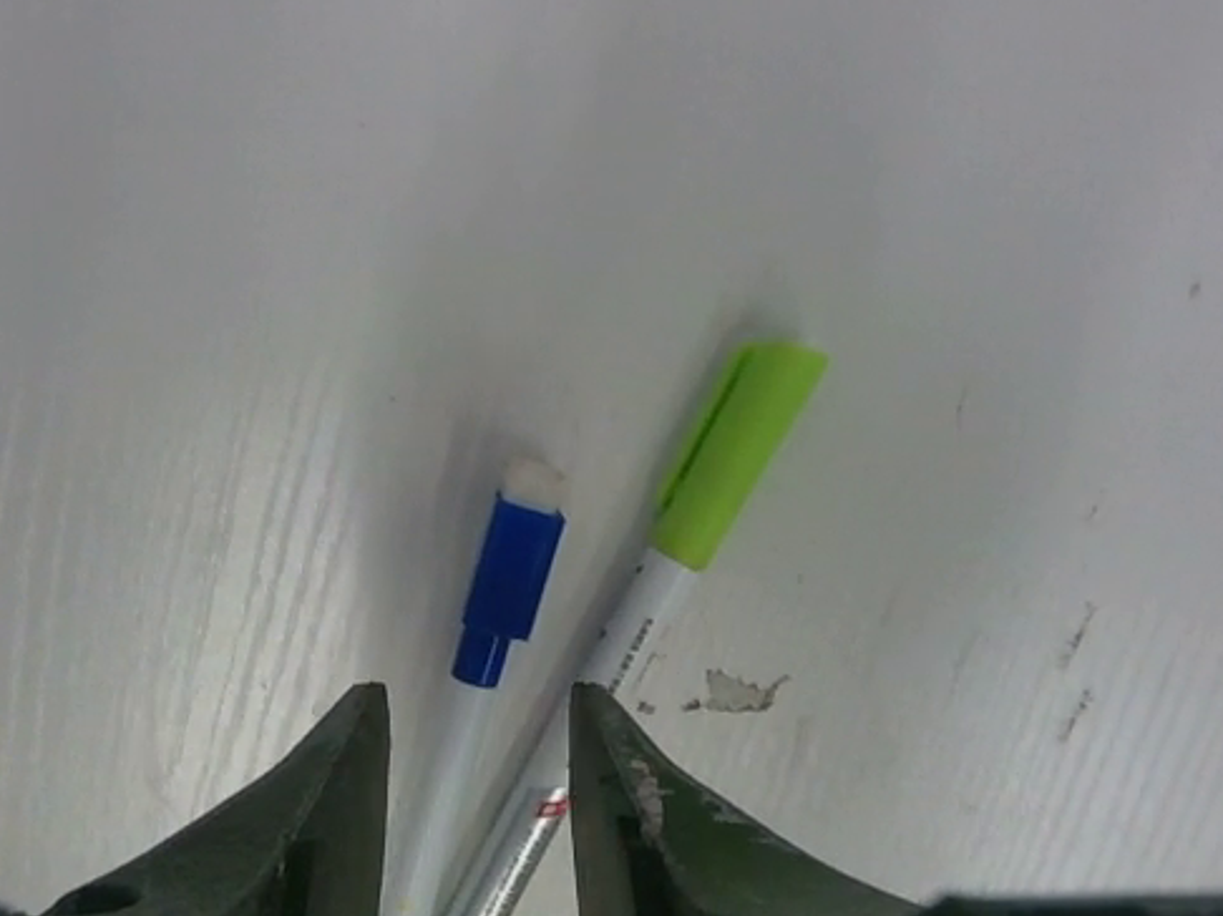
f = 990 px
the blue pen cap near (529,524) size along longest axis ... 40 mm.
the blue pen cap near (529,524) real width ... 12 mm.
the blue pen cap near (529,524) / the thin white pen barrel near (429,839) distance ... 65 mm.
